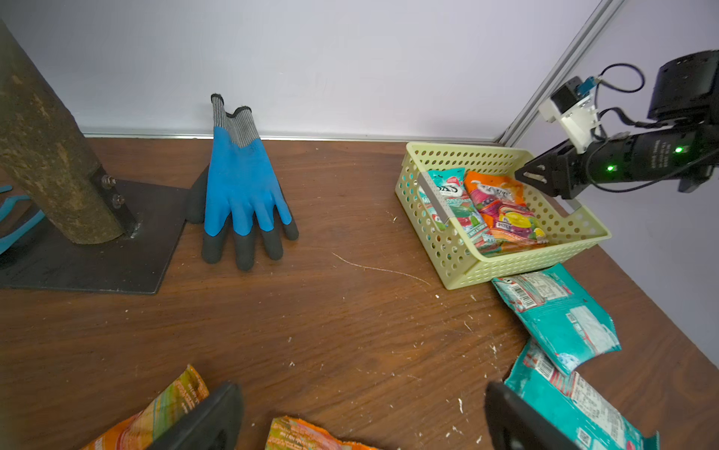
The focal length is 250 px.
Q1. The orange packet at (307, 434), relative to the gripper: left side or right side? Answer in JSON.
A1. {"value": "left"}

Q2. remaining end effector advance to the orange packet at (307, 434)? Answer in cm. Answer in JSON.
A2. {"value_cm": 6.1}

